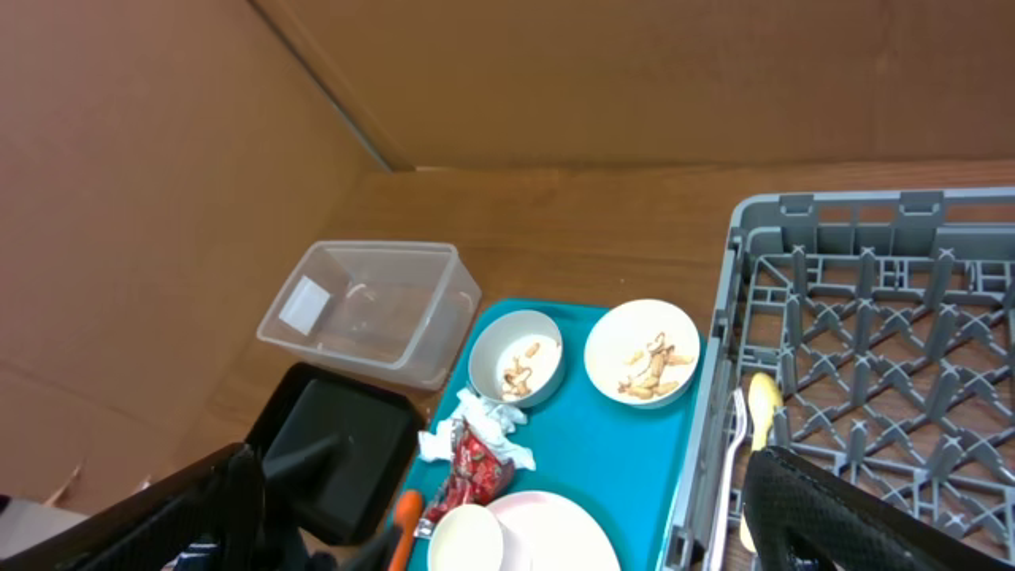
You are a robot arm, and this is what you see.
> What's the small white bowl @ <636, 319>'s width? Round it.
11 centimeters
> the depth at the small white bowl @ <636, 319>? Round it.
58 centimeters
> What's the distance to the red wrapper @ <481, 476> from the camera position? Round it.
53 centimeters
